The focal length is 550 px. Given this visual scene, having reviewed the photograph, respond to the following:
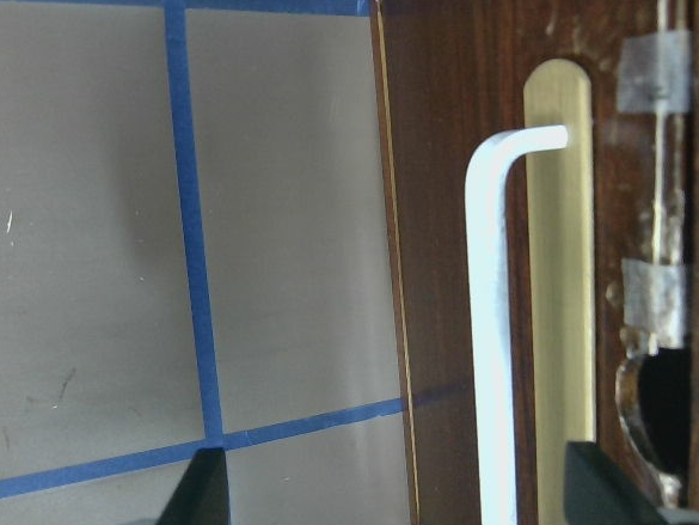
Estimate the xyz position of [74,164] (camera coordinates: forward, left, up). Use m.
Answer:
(0.270, 0.134, 0.048)

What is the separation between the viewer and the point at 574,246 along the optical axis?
0.180m

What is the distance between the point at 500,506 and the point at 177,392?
0.606 ft

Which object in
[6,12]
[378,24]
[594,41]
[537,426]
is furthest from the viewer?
[378,24]

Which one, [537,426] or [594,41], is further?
[537,426]

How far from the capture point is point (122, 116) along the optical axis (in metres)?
0.275

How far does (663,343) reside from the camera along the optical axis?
157 millimetres

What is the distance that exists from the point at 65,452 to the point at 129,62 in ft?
0.663

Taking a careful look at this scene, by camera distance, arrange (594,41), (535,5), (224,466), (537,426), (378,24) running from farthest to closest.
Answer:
(378,24) → (537,426) → (535,5) → (594,41) → (224,466)

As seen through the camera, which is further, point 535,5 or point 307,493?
point 307,493

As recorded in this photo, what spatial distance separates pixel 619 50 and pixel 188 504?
16.2 cm

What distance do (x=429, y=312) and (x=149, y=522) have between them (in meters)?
0.194

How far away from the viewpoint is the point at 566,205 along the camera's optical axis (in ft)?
0.590

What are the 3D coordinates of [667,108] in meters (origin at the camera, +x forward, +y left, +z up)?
(0.146, -0.084, 0.041)

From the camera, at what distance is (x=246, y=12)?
0.288m

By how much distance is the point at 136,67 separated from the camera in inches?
10.77

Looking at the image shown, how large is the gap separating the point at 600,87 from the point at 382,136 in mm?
167

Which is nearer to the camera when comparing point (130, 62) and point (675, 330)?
point (675, 330)

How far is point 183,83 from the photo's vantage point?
0.282 meters

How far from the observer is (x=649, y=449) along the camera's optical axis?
16.9cm

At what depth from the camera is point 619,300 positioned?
0.555 feet

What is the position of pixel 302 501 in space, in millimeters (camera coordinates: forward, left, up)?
(342, 29, -147)

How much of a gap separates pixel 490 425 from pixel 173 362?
0.183 metres
